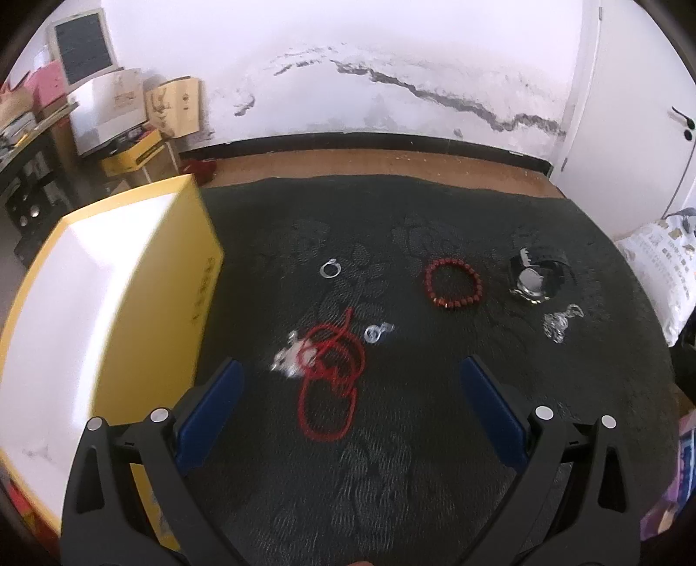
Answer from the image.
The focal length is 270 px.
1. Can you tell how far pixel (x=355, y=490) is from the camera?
Somewhere near 14.1 cm.
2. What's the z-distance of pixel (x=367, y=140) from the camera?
136.3 cm or so.
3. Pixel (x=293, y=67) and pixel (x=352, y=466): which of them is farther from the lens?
Pixel (x=293, y=67) is the farther one.
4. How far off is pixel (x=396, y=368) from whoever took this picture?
The depth is 19.9 cm.
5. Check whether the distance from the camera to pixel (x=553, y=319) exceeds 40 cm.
nope
